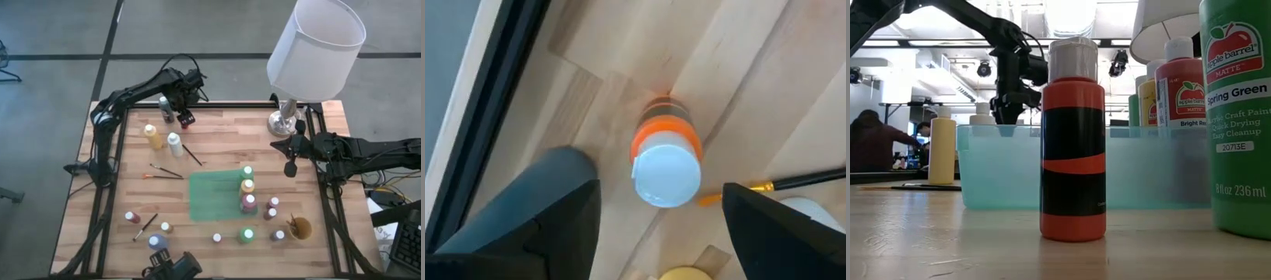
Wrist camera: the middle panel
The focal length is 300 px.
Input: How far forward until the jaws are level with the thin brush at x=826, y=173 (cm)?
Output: approximately 9.3 cm
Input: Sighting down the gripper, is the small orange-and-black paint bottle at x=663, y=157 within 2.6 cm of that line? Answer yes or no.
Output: yes
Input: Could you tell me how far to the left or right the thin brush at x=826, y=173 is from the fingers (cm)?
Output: 12.5 cm to the right
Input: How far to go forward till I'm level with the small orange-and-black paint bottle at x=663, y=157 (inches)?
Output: approximately 0.3 in
